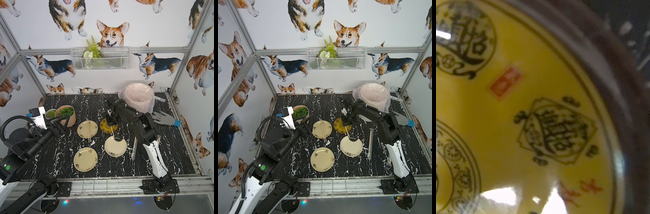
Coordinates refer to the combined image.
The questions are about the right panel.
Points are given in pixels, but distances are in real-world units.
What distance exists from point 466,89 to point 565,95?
0.094ft

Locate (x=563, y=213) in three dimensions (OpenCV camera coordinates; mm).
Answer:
(5, 33, 102)

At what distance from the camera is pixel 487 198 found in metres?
0.10

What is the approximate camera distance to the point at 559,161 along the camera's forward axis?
9.5cm

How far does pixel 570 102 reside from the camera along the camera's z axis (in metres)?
0.09

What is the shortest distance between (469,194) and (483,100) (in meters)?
0.03

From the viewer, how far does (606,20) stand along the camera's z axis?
87 mm

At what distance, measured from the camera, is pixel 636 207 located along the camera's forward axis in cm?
10.3

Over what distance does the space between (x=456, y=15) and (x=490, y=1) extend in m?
0.01

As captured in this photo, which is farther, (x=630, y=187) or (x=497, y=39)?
(x=630, y=187)

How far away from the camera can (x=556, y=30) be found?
0.268 feet

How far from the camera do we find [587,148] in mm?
95

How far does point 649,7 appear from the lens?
0.09m

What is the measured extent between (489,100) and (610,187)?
1.74 inches

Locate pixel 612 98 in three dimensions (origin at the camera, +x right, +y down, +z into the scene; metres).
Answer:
(0.017, -0.002, 0.090)
